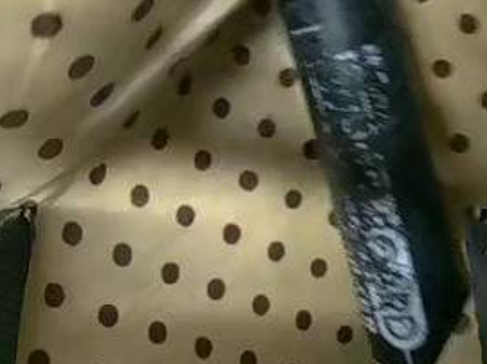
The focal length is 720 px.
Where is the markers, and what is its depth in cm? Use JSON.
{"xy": [363, 206], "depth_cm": 10.3}
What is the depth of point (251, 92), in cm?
11.0
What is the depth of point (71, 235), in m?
0.10
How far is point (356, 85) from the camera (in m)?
0.10
